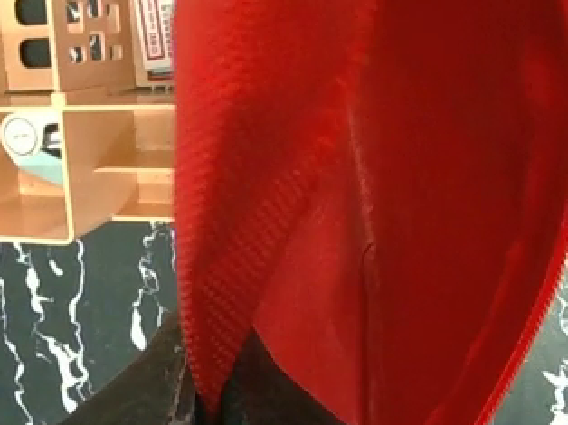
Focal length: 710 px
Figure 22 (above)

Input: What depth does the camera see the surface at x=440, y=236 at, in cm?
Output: That's 15.1 cm.
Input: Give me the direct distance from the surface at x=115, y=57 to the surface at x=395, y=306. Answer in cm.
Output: Roughly 25.6 cm.
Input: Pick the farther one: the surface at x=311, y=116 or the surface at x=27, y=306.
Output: It's the surface at x=27, y=306.
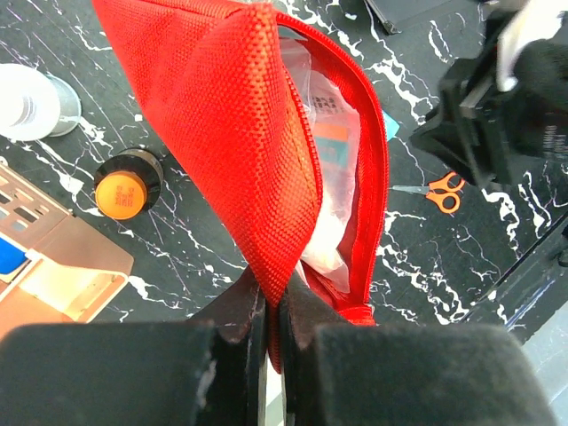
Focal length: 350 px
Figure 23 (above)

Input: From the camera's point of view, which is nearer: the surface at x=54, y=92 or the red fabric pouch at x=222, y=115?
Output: The red fabric pouch at x=222, y=115 is in front.
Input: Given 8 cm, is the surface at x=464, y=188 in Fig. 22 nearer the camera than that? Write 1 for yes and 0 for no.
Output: 0
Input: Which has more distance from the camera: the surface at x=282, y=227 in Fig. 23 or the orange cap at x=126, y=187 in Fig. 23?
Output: The orange cap at x=126, y=187 in Fig. 23 is the farther one.
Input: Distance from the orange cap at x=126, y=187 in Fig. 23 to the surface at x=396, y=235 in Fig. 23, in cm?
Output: Straight line: 29.3 cm.
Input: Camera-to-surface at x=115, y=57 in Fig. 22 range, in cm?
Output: 36.6 cm from the camera.
